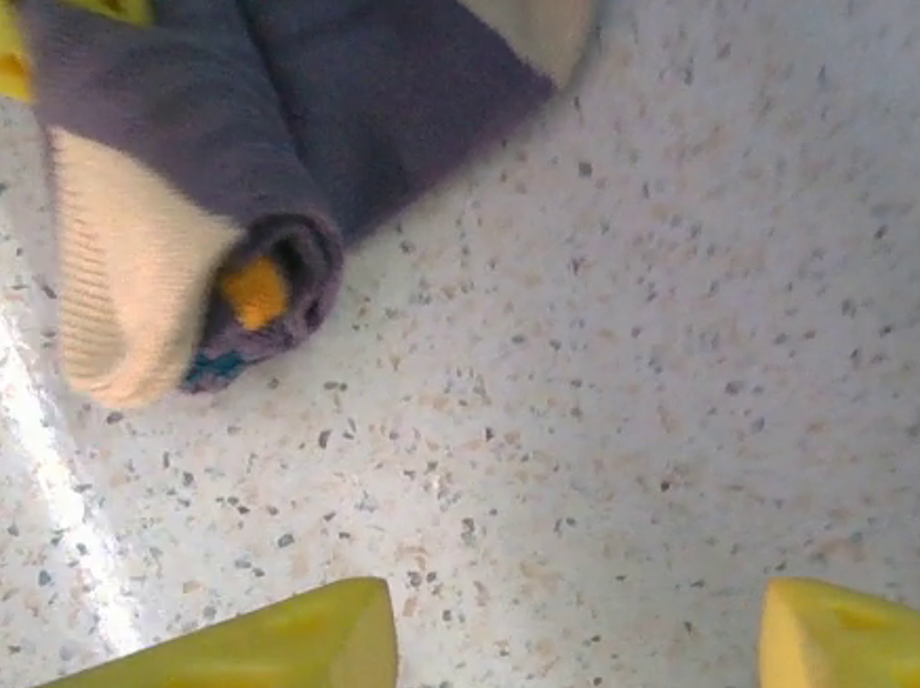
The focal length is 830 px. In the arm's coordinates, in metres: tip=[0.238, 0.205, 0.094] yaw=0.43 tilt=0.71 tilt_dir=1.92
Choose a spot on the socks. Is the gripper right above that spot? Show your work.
Socks: at (266, 118)
Spot straight below the gripper: (548, 574)
Gap right in the picture: about -0.053 m
Gap up in the picture: about 0.081 m
Picture right, in the arm's axes = (cos(yaw), sin(yaw)) = (cos(0.43), sin(0.43)) = (0.909, 0.417)
Picture up, in the arm's axes = (-sin(yaw), cos(yaw)) = (-0.417, 0.909)
Move = gap right * picture right + gap up * picture up = -0.053 * (0.909, 0.417) + 0.081 * (-0.417, 0.909) = (-0.082, 0.052) m
Target = tip + move = (0.238, 0.205) + (-0.082, 0.052) = (0.156, 0.257) m
Distance to move = sqrt((-0.082)^2 + 0.052^2) = 0.097 m
Lined up (within 0.02 m)? 0.097 >= 0.02, so no
